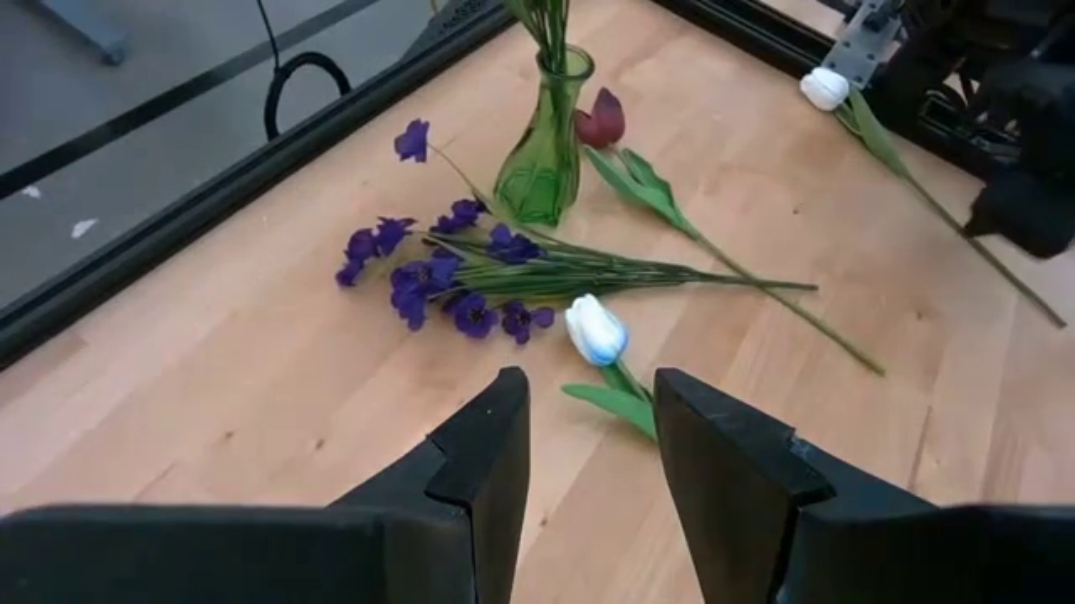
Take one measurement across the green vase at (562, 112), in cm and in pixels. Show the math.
Real size ≈ 13.1 cm
Edge pixels: (525, 221), (583, 51)
Apparent size = √((583 − 525)² + (221 − 51)²) = 180 px
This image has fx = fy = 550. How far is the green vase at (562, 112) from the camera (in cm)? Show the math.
Depth = focal length × real size ÷ apparent size = 550 × 13.1 ÷ 180 = 40.0 cm
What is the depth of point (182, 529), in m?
0.034
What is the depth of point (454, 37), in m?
0.507
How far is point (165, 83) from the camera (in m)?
1.617
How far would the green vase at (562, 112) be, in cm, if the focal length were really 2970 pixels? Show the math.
Depth = focal length × real size ÷ apparent size = 2970 × 13.1 ÷ 180 = 216.2 cm
